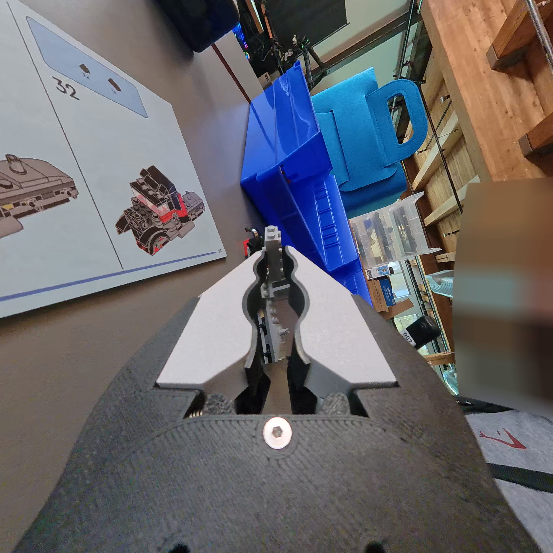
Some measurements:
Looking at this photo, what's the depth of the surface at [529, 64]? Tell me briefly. It's 2.81 m away.
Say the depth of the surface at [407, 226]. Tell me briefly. 1.68 m, roughly.
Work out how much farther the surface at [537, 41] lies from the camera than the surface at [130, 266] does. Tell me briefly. by 2.54 m
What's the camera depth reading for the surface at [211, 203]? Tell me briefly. 0.20 m.
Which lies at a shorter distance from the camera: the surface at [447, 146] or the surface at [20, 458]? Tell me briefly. the surface at [20, 458]
